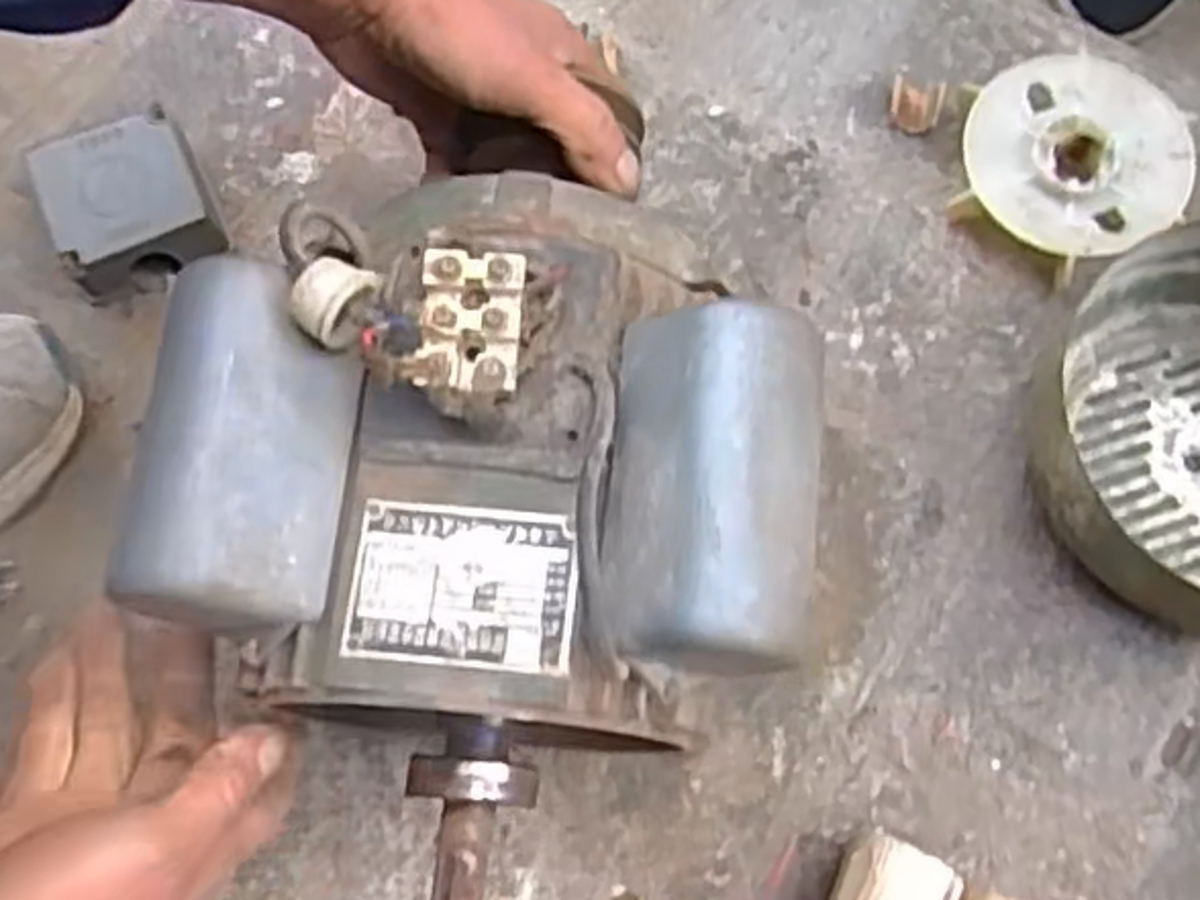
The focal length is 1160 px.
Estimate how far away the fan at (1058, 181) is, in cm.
57.6
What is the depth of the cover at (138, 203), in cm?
56.2
